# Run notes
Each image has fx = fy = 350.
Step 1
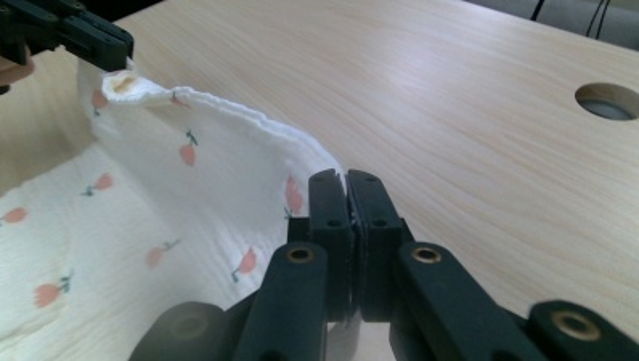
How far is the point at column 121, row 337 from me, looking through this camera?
20.4 cm
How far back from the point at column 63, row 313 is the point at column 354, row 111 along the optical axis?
9.7 cm
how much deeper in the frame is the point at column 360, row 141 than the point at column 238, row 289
7.5 cm
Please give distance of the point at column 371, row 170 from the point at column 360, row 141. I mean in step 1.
3.3 cm
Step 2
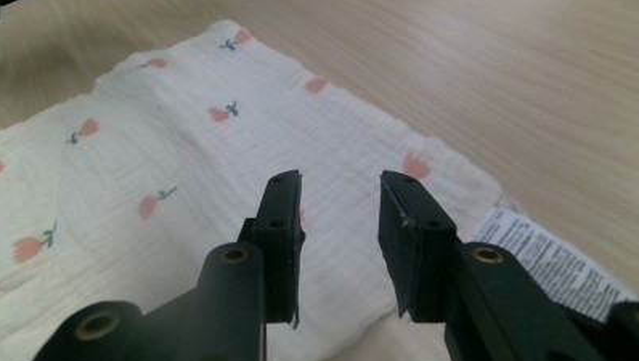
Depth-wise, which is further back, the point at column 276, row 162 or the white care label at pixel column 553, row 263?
the point at column 276, row 162
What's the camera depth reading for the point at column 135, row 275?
18.1 cm
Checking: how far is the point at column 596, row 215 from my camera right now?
17.0 cm
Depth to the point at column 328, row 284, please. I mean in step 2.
16.6 cm
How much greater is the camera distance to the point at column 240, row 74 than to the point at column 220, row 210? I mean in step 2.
7.3 cm
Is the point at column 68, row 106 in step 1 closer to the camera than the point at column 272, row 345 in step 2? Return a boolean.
false
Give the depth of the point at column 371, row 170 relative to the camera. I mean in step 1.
26.7 cm
